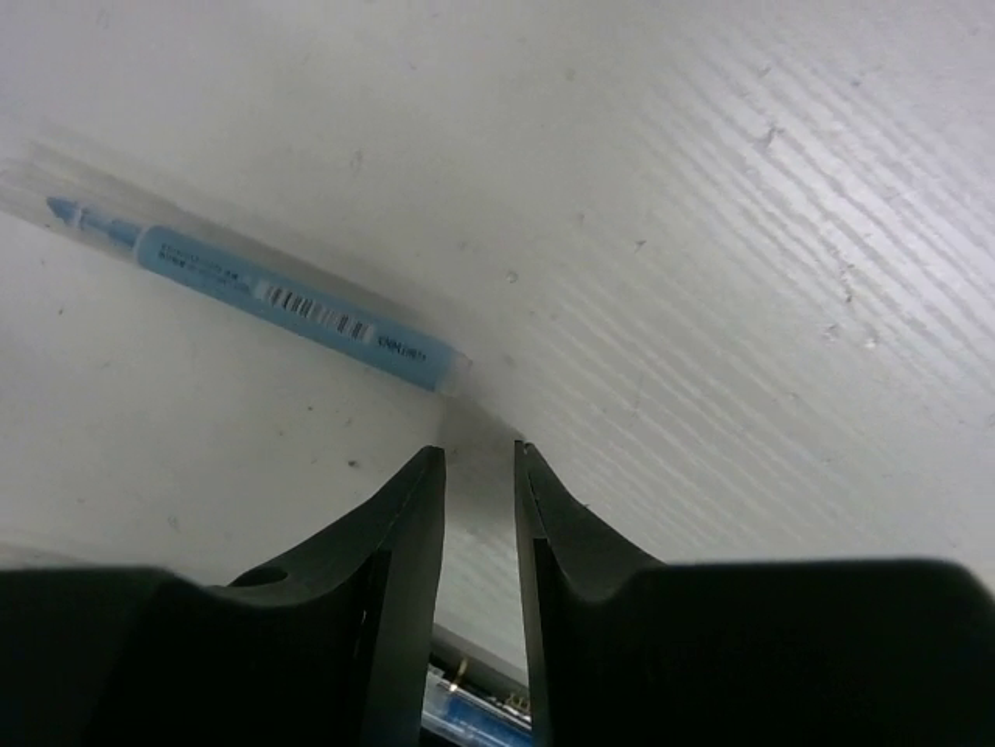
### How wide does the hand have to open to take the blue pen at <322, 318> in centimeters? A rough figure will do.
1

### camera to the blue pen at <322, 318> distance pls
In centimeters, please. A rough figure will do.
15

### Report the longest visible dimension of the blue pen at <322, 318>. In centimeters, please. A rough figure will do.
11

